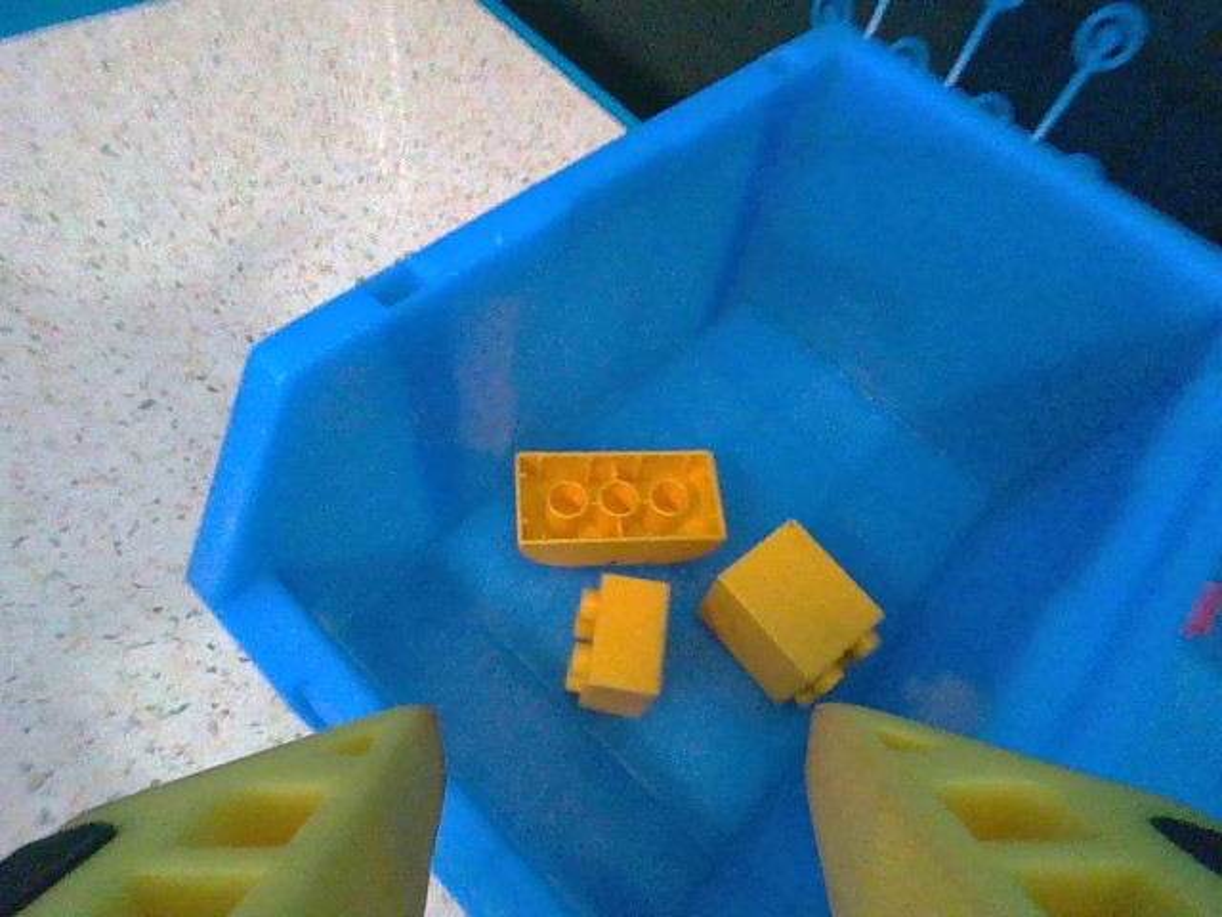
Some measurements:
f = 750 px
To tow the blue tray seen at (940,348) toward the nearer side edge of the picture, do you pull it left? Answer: no
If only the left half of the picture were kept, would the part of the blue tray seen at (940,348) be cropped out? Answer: yes
